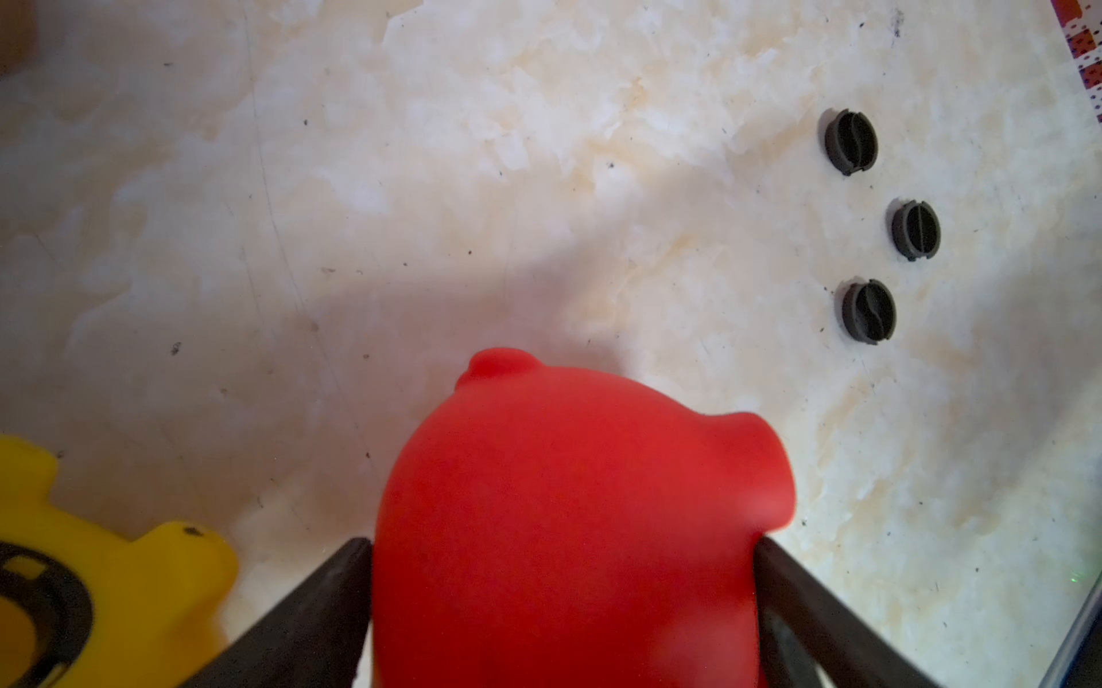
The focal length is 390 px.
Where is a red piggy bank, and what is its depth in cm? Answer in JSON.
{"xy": [579, 509], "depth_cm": 7.5}
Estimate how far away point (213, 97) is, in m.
0.139
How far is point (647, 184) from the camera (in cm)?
19.2
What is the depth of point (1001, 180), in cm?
28.5
